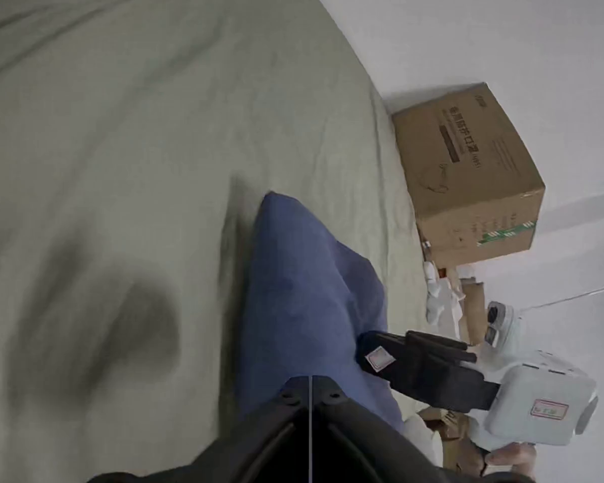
Please report the distance between the lens and pixel (403, 281). [mm] -> 553 mm.
Please report the distance between the lens and pixel (293, 401). [mm] -> 85 mm.
Please report the distance between the lens and pixel (236, 159). [mm] -> 210 mm.
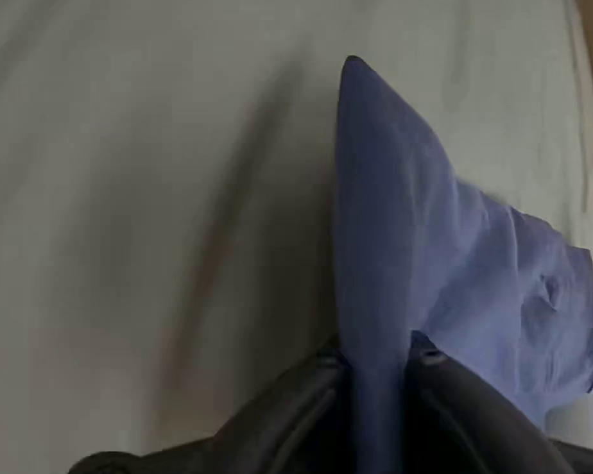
Please report the distance between the lens and pixel (388, 435). [mm] -> 86 mm.
Please report the distance between the lens and pixel (302, 290). [mm] -> 133 mm.
Please report the distance between the lens and pixel (393, 377). [mm] -> 91 mm.
